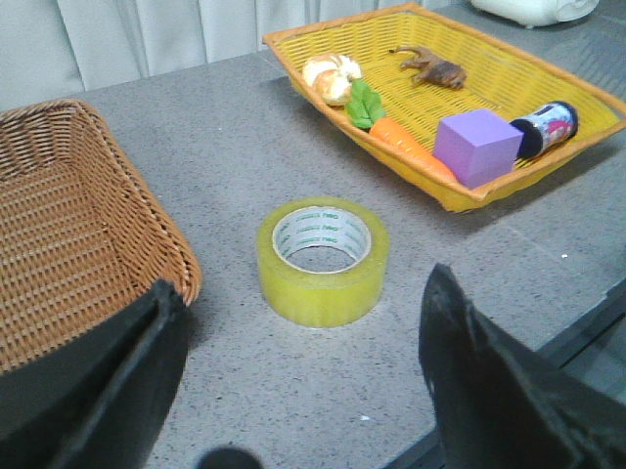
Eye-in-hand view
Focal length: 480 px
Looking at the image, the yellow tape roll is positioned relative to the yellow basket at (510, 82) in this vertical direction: down.
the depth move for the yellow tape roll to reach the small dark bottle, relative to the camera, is farther
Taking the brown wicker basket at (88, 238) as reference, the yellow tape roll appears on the right side in the photo.
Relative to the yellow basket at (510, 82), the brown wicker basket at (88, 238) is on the left in the image.
